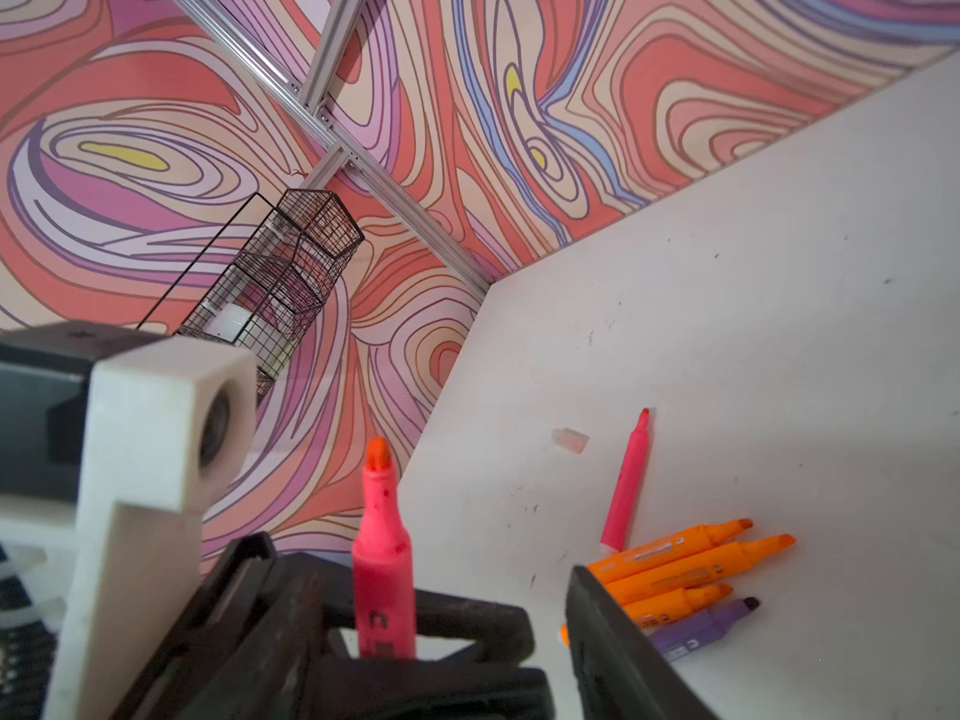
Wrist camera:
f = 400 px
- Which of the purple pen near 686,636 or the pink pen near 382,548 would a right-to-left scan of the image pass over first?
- the purple pen
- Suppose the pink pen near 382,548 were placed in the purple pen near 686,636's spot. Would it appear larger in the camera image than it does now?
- no
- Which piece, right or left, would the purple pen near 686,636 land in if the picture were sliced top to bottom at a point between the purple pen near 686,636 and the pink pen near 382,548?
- right
